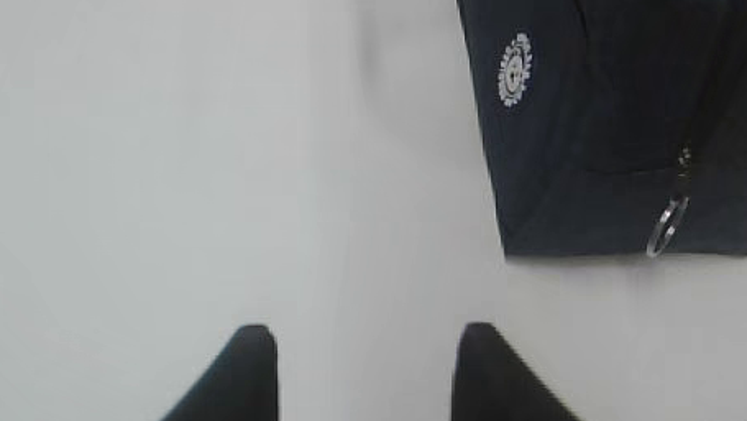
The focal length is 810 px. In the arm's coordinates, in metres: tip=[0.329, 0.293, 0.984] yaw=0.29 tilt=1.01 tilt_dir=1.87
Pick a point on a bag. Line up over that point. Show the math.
Bag: pixel (629, 48)
Spot straight below the gripper: below the image
Offset right in the image ~ 0.094 m
Offset up in the image ~ 0.162 m
Image right, in the arm's axes = (cos(yaw), sin(yaw)) = (cos(0.29), sin(0.29)) = (0.958, 0.286)
Image up, in the arm's axes = (-sin(yaw), cos(yaw)) = (-0.286, 0.958)
Move = offset right * image right + offset up * image up = 0.094 * (0.958, 0.286) + 0.162 * (-0.286, 0.958) = (0.044, 0.182) m
Target = tip + move = (0.329, 0.293) + (0.044, 0.182) = (0.373, 0.475) m
Length of the move = sqrt(0.044**2 + 0.182**2) = 0.187 m
Lined up before the move (within 0.02 m)? 0.187 >= 0.02, so no
